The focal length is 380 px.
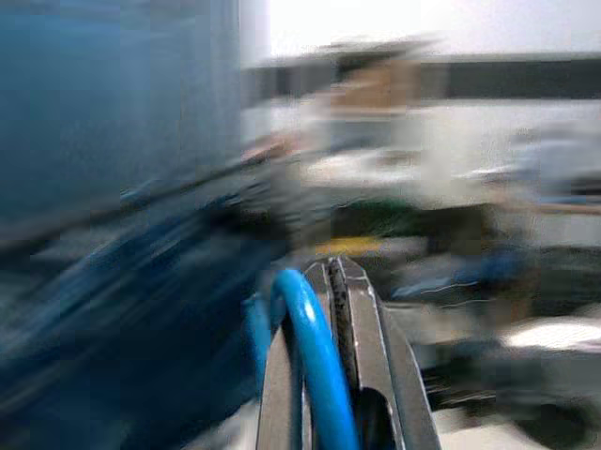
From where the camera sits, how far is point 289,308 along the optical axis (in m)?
0.074

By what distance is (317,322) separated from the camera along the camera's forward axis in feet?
0.227

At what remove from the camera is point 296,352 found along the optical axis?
0.074 m

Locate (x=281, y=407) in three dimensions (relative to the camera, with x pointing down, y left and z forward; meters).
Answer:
(0.032, 0.004, 0.066)

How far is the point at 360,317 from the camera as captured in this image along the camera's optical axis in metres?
0.078

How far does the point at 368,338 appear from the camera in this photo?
0.074 m

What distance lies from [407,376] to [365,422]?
0.037 feet

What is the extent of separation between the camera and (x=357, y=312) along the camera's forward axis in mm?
79

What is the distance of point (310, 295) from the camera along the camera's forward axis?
0.243 ft

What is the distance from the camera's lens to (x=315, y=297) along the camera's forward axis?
7.4 cm

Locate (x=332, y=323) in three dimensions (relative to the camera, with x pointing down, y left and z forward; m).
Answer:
(0.021, -0.006, 0.081)

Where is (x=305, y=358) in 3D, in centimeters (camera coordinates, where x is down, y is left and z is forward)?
(2.4, 0.0, 6.6)

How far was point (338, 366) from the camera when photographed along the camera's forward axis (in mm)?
66
